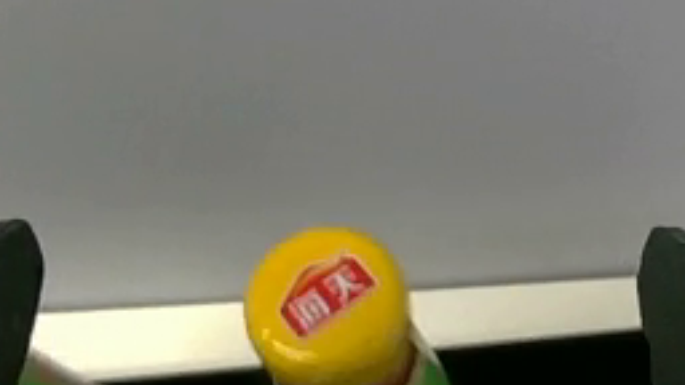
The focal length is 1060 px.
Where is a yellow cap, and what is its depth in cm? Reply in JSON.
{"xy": [330, 298], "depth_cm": 21.9}
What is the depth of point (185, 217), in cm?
38.3
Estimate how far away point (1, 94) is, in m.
0.325
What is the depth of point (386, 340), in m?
0.219
